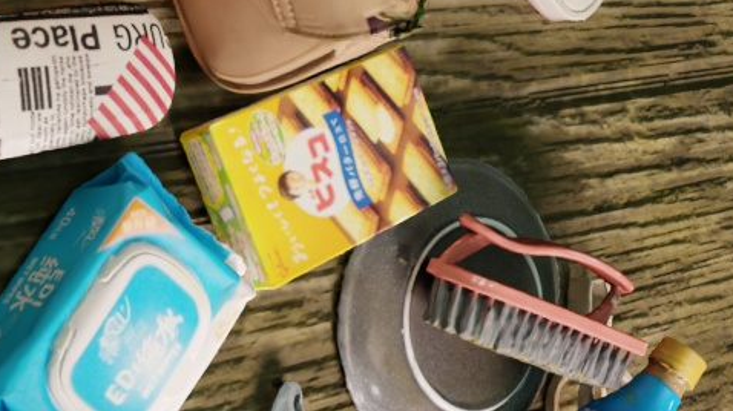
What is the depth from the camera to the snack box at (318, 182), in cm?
72.7
